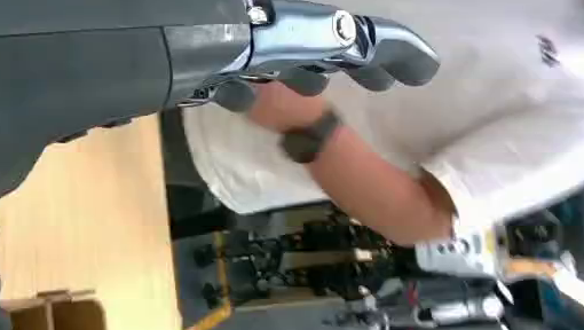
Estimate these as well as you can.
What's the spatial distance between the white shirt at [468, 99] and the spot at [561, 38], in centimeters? That's roughly 15.0 cm.
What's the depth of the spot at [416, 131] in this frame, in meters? The camera is 0.665 m from the spot at [416, 131].
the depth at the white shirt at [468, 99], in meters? 0.643 m.
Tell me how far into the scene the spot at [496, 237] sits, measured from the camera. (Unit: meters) Approximately 2.339 m.
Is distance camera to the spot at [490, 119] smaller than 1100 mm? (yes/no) yes
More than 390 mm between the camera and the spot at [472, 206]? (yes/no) yes
